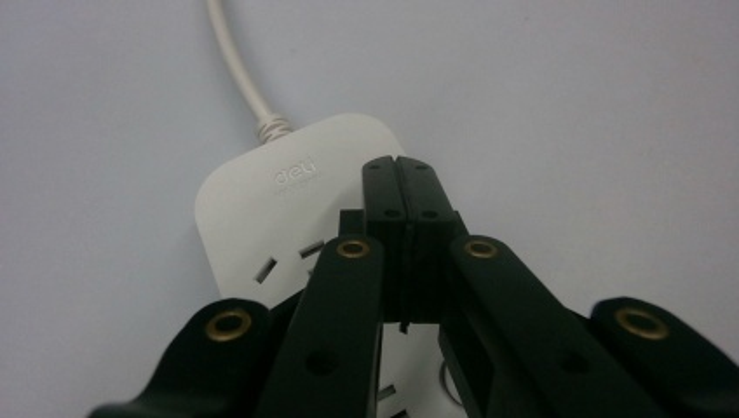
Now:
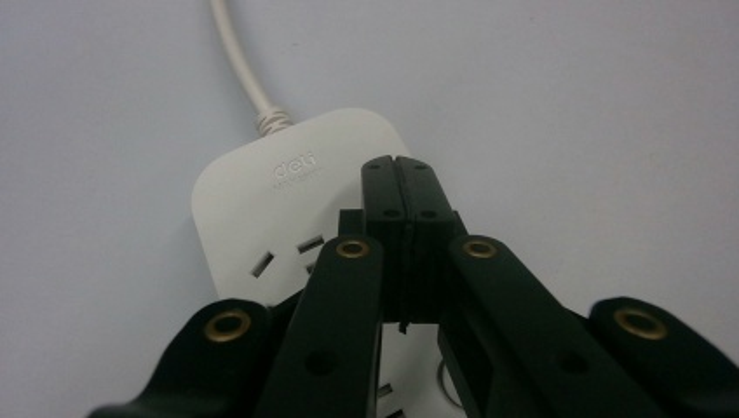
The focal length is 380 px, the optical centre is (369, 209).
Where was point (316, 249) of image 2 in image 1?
[317, 253]
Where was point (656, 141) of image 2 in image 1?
[653, 139]
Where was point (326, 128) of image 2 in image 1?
[325, 133]
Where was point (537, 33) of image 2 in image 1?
[533, 34]
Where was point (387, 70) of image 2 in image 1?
[385, 74]
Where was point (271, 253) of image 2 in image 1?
[273, 258]
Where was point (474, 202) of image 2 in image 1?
[474, 203]
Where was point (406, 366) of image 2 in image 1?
[409, 367]
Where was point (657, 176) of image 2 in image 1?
[656, 173]
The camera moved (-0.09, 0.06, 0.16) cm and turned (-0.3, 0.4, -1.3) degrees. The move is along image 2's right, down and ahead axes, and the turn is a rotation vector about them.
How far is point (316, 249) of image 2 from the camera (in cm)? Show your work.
Match in image 1: (317, 253)
Lens distortion: small
With the camera's turn undone = (317, 253) rotated by (0.3, -0.4, 1.3) degrees = (313, 250)
Parallax in x = 313 - 316 = -3 px, too small to triangulate
Depth ≈ 10.7 cm
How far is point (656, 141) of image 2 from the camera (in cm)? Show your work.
Match in image 1: (653, 139)
Lens distortion: small
With the camera's turn undone = (653, 139) rotated by (0.3, -0.4, 1.3) degrees = (651, 144)
Parallax in x = 651 - 656 = -5 px, too small to triangulate
Depth ≈ 15.6 cm
